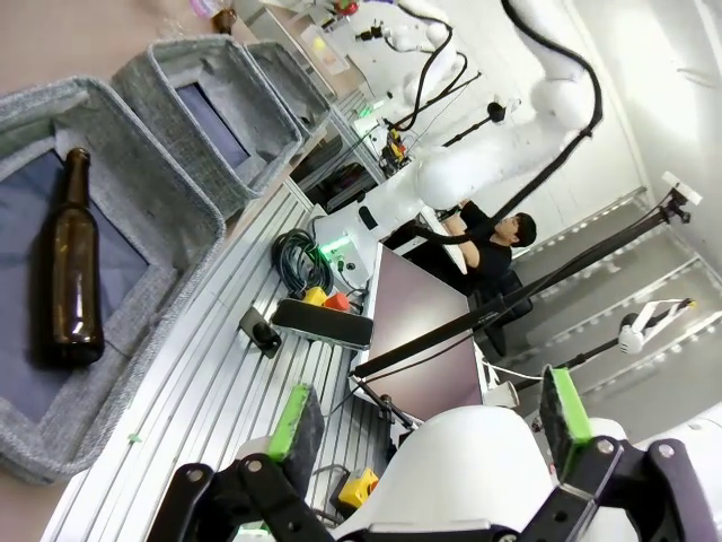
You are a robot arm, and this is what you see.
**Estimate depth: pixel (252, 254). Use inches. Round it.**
~31in

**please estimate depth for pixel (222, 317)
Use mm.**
~634mm

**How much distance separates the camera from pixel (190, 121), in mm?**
~376mm

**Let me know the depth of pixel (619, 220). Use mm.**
~3272mm

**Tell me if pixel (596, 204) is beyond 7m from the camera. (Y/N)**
N

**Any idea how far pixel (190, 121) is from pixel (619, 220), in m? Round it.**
~3.90m

